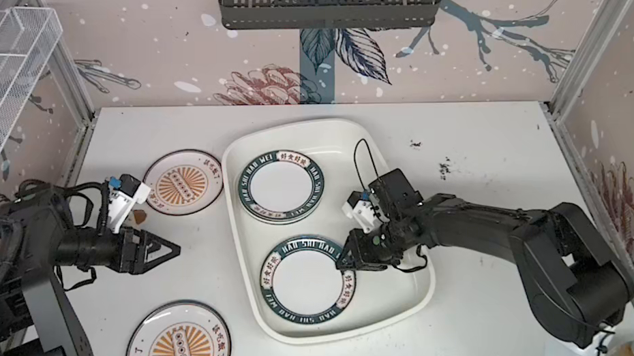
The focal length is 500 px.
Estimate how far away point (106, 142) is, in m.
1.18
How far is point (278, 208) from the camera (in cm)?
101.7
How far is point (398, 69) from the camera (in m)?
1.20
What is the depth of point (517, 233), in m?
0.55
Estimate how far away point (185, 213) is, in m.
1.01
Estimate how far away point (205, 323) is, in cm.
88.7
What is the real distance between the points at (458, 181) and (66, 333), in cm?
87.1
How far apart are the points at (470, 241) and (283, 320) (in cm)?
38.7
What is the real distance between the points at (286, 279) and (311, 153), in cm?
29.2
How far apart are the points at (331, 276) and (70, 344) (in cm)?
55.4
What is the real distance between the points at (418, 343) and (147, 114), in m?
0.81
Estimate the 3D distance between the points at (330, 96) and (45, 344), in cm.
91.3
